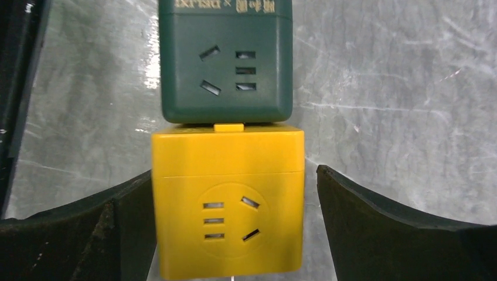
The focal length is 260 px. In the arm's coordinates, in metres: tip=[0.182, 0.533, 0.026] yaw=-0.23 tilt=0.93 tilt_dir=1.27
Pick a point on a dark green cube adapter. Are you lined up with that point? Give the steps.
Dark green cube adapter: pixel (227, 37)
Where the gripper would land if it went straight down: (243, 171)
Gap right in the picture ≈ -0.009 m
Gap up in the picture ≈ 0.057 m
Picture right, in the arm's axes = (cos(yaw), sin(yaw)) = (cos(-0.23), sin(-0.23)) = (0.974, -0.228)
Picture up, in the arm's axes = (-sin(yaw), cos(yaw)) = (0.228, 0.974)
Move = gap right × picture right + gap up × picture up = -0.009 × (0.974, -0.228) + 0.057 × (0.228, 0.974) = (0.004, 0.058) m
New position = tip + move = (0.182, 0.533) + (0.004, 0.058) = (0.186, 0.591) m
Length of the move = √(0.004² + 0.058²) = 0.058 m
Lined up (within 0.02 m)? 0.058 ≥ 0.02, so no
